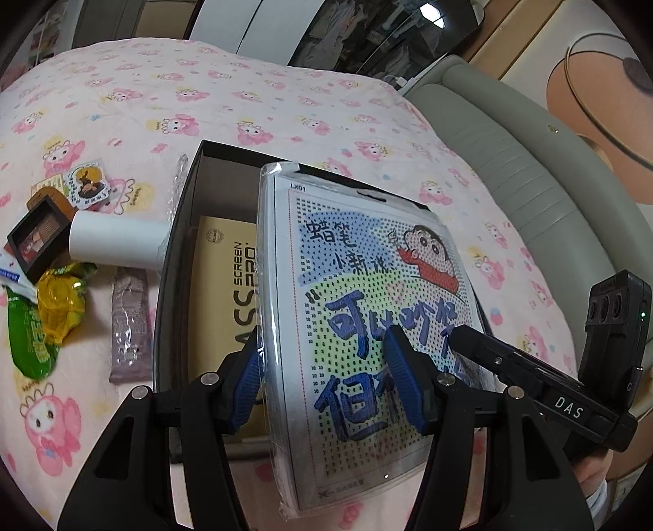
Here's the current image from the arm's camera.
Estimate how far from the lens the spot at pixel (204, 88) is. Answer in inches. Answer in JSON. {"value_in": 17.6}
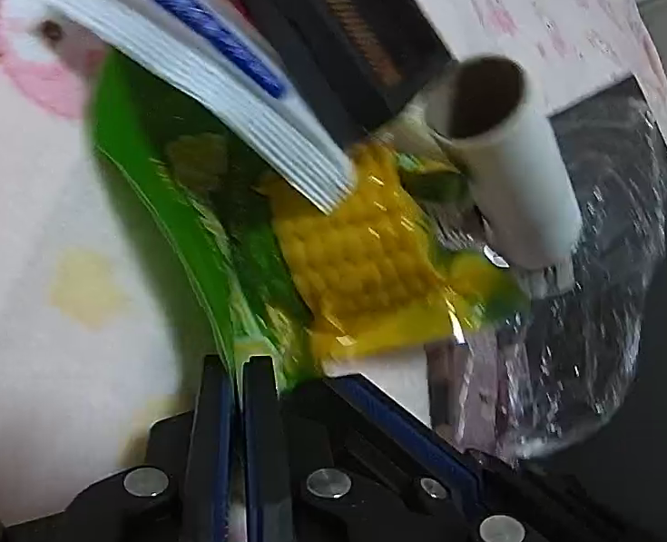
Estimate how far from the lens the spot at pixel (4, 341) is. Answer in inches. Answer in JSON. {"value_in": 3.5}
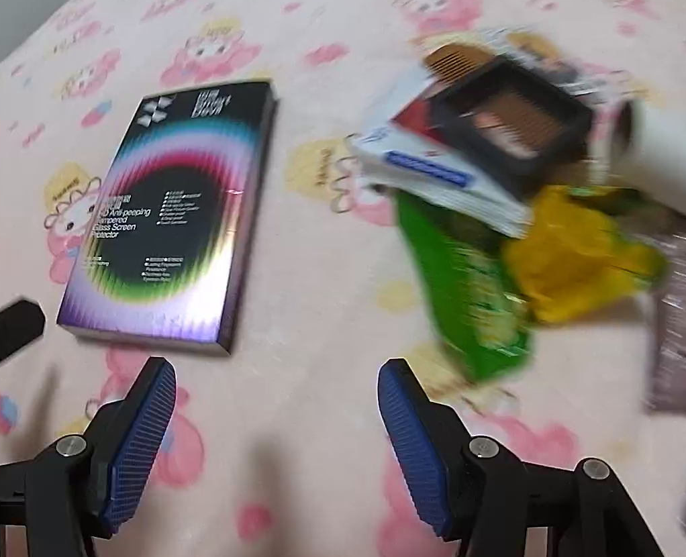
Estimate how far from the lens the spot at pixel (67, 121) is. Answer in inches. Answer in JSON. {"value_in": 12.1}
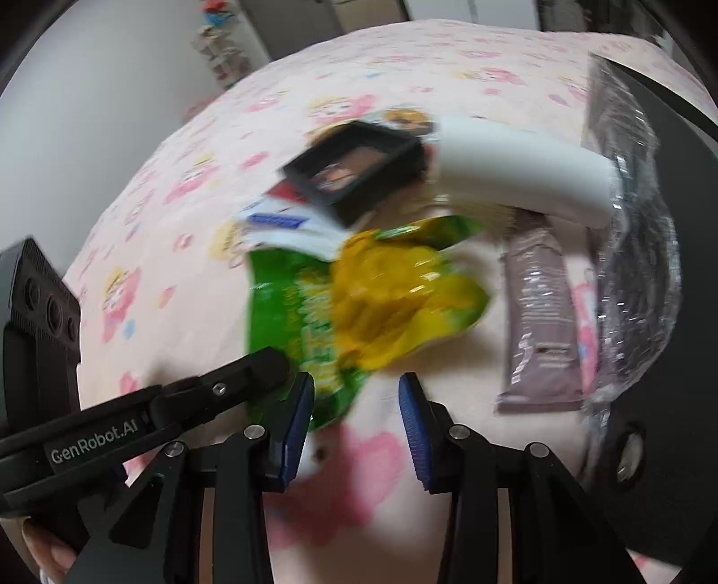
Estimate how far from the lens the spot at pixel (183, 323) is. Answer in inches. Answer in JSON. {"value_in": 7.0}
